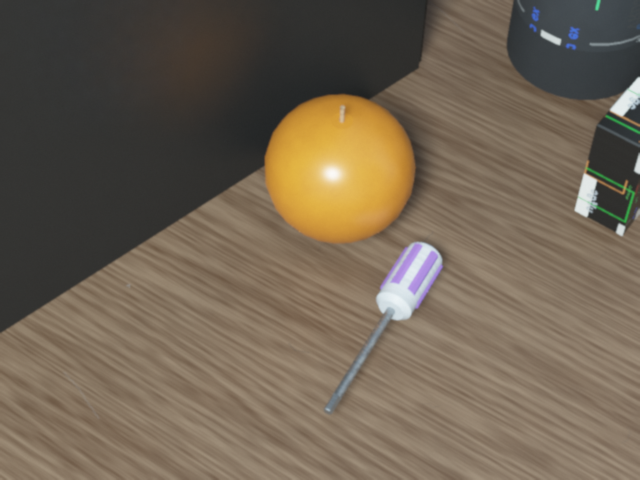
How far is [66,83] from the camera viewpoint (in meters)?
0.65

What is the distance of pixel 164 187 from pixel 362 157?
0.11 meters

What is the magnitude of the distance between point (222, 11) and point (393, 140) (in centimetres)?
11.3

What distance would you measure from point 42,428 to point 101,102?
0.17m

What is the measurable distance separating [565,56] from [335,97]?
0.524ft

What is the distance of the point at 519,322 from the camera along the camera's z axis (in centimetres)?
74.7

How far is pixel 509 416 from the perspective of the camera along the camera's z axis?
0.71m

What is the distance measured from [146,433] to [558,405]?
208 millimetres

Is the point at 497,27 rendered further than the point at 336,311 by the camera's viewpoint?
Yes

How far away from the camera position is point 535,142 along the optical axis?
82.9cm

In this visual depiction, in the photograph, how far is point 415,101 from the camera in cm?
84.8

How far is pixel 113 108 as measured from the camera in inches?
27.01

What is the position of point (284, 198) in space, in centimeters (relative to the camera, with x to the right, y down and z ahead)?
(-1.9, -2.2, 74.0)

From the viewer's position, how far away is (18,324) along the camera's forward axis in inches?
29.11

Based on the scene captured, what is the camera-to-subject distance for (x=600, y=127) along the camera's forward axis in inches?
29.15

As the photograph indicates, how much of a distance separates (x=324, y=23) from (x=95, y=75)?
0.510 feet

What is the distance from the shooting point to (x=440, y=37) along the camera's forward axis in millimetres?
884

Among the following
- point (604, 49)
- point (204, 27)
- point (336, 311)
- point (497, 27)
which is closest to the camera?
point (204, 27)

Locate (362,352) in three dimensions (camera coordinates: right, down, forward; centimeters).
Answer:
(2.2, 5.7, 71.7)

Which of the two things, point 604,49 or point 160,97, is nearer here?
point 160,97

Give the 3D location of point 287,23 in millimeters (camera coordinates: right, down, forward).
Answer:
(-17, -114, 742)

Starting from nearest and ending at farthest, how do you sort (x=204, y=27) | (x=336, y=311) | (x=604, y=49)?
(x=204, y=27) → (x=336, y=311) → (x=604, y=49)

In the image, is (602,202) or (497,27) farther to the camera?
(497,27)
